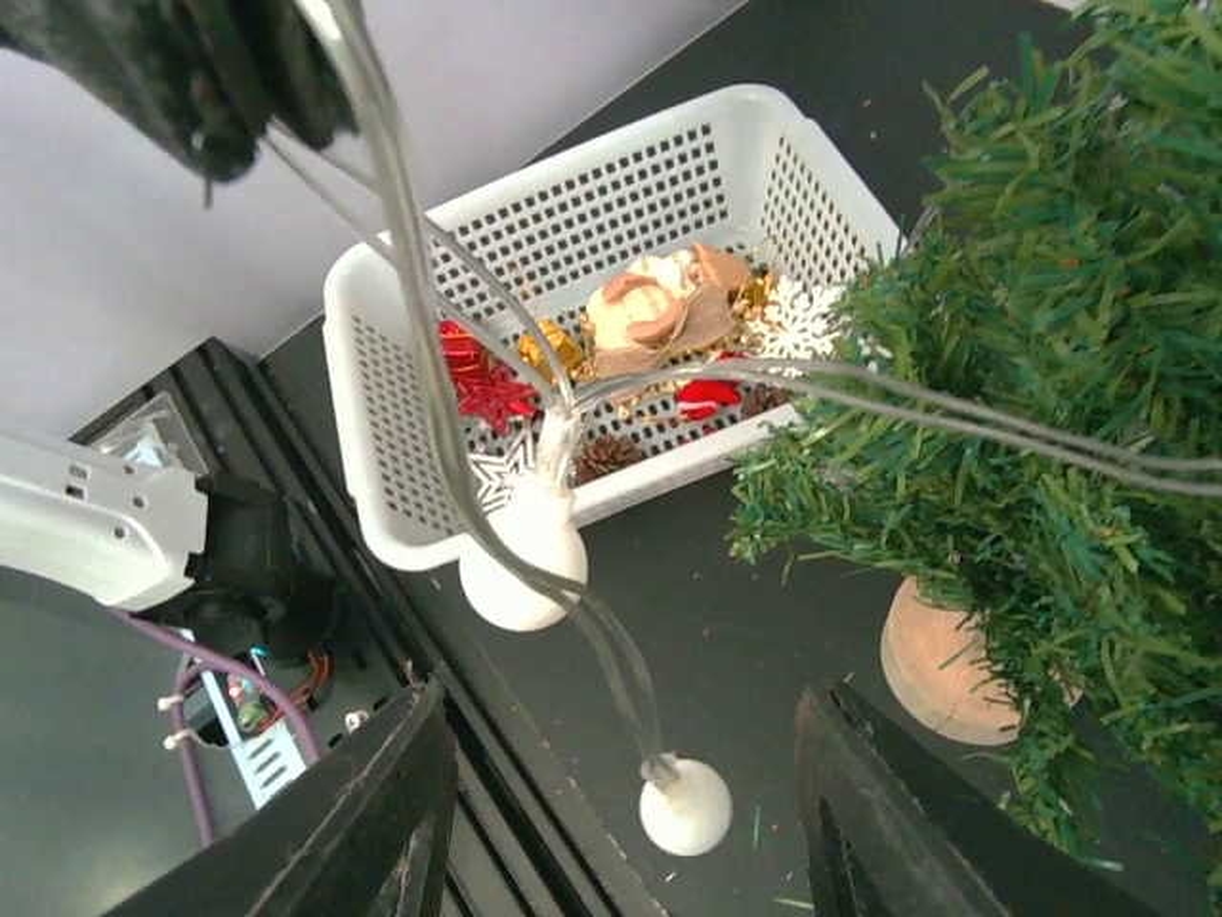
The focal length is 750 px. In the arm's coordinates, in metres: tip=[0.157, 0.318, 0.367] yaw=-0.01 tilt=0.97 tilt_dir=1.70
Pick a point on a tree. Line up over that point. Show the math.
Tree: pixel (1032, 381)
Spot straight below the gripper: (752, 839)
Offset right in the picture ≈ 0.078 m
Offset up in the picture ≈ 0.074 m
Picture right, in the arm's axes = (cos(yaw), sin(yaw)) = (cos(-0.01), sin(-0.01)) = (1.000, -0.010)
Picture up, in the arm's axes = (-sin(yaw), cos(yaw)) = (0.010, 1.000)
Move = offset right · picture right + offset up · picture up = 0.078 · (1.000, -0.010) + 0.074 · (0.010, 1.000) = (0.079, 0.073) m
New position = tip + move = (0.157, 0.318) + (0.079, 0.073) = (0.236, 0.391) m
Distance to move = √(0.079² + 0.073²) = 0.108 m
Lined up before moving (within 0.02 m)? 0.108 ≥ 0.02, so no
